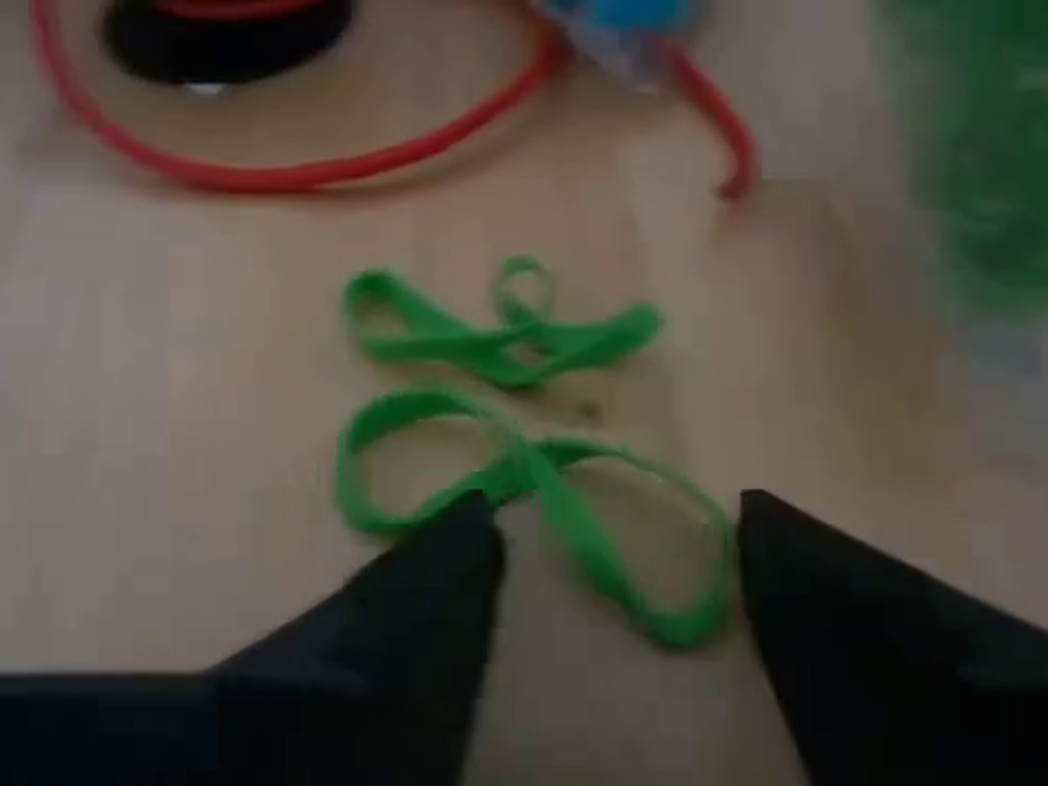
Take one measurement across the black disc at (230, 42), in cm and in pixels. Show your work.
True span ≈ 5.9 cm
Edges: (105, 42), (335, 42)
Apparent span = 335 - 105 = 230 px
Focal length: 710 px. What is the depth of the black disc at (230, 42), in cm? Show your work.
Depth = focal length * true span / apparent span = 710 * 5.9 / 230 = 18.2 cm
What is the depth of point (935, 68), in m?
0.174
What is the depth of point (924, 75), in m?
0.172
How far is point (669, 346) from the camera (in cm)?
12.7
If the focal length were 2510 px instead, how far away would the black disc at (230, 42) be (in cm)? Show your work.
Depth = focal length * true span / apparent span = 2510 * 5.9 / 230 = 64.4 cm
